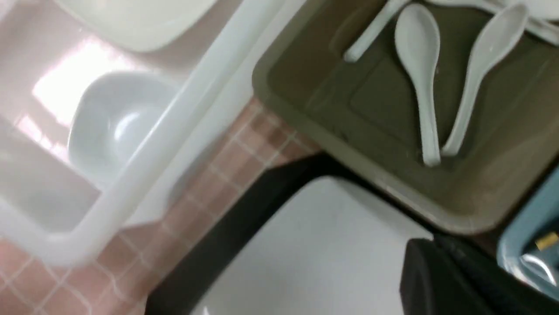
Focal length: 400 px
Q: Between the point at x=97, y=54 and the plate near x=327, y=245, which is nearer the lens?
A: Looks like the plate near x=327, y=245.
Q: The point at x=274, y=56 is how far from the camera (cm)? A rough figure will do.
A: 31 cm from the camera.
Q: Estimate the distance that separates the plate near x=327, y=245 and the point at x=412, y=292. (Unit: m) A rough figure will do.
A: roughly 0.28 m
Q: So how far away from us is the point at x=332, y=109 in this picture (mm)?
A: I'd say 381 mm.
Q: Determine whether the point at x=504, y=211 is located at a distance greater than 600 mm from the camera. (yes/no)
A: no
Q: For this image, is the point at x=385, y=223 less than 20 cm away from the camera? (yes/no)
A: no
